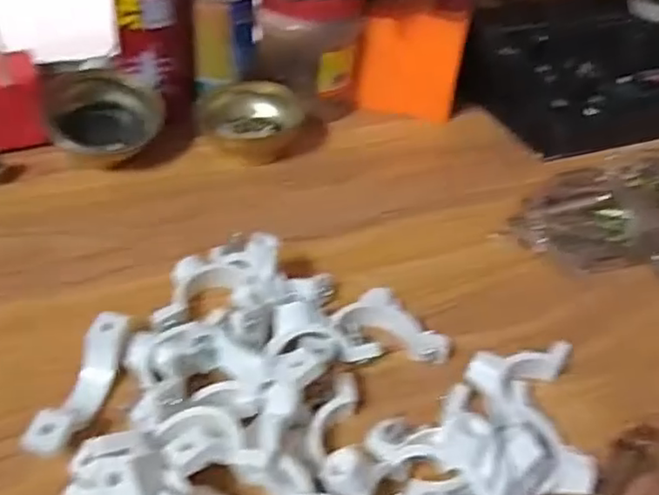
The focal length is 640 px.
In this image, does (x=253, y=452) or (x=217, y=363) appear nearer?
(x=253, y=452)

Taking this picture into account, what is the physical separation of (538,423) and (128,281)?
28.8cm

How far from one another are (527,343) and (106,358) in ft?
0.90

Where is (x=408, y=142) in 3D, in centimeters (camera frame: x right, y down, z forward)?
(7.2, -9.8, 59.1)

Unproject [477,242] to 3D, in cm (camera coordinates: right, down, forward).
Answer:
(11.2, -0.5, 49.6)

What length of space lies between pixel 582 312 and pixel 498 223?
9.2cm

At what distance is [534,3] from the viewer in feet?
2.60

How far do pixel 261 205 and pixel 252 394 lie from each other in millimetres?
195

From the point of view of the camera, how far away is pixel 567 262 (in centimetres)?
47.6

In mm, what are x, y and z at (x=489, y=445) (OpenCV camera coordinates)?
(73, 90, 306)

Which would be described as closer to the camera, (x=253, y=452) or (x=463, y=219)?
(x=253, y=452)

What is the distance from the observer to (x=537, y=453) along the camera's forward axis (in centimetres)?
31.6

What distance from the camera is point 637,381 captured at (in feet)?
1.38

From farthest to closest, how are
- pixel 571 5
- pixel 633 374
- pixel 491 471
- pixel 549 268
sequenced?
1. pixel 571 5
2. pixel 549 268
3. pixel 633 374
4. pixel 491 471

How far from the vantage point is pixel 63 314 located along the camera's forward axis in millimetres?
435

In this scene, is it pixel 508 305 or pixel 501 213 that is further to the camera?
pixel 501 213

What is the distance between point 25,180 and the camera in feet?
1.75

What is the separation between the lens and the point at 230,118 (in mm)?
575

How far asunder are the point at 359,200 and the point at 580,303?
0.18m

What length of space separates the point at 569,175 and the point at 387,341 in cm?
21.7

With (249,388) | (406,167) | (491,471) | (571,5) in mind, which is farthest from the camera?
(571,5)

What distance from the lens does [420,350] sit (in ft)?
1.34

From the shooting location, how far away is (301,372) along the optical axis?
1.115 ft
